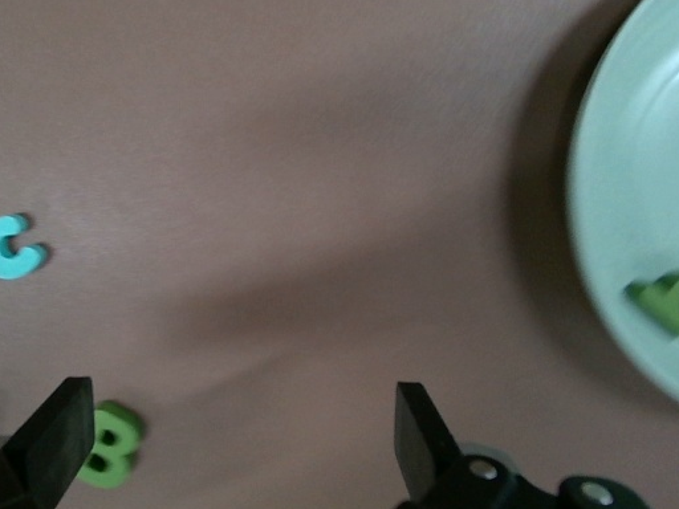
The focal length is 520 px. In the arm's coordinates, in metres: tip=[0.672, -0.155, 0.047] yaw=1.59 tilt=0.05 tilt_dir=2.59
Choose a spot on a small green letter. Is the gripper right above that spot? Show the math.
Small green letter: pixel (106, 468)
Going straight down, the gripper lands at: (249, 355)
Gap right in the picture ~ -0.060 m
Gap up in the picture ~ -0.046 m
Picture right, in the arm's axes = (cos(yaw), sin(yaw)) = (cos(1.59), sin(1.59)) = (-0.019, 1.000)
Picture up, in the arm's axes = (-sin(yaw), cos(yaw)) = (-1.000, -0.019)
Move = gap right * picture right + gap up * picture up = -0.060 * (-0.019, 1.000) + (-0.046) * (-1.000, -0.019) = (0.047, -0.059) m
Goal = tip + move = (0.672, -0.155) + (0.047, -0.059) = (0.719, -0.214) m
Length of the move = sqrt(0.047**2 + (-0.059)**2) = 0.075 m
Lined up (within 0.02 m)? 0.075 >= 0.02, so no
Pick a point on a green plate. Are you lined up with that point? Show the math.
Green plate: pixel (634, 150)
Going straight down, the gripper lands at: (249, 355)
Gap right in the picture ~ 0.159 m
Gap up in the picture ~ 0.082 m
Picture right, in the arm's axes = (cos(yaw), sin(yaw)) = (cos(1.59), sin(1.59)) = (-0.019, 1.000)
Picture up, in the arm's axes = (-sin(yaw), cos(yaw)) = (-1.000, -0.019)
Move = gap right * picture right + gap up * picture up = 0.159 * (-0.019, 1.000) + 0.082 * (-1.000, -0.019) = (-0.085, 0.157) m
Goal = tip + move = (0.672, -0.155) + (-0.085, 0.157) = (0.587, 0.002) m
Length of the move = sqrt((-0.085)**2 + 0.157**2) = 0.179 m
Lined up (within 0.02 m)? 0.179 >= 0.02, so no
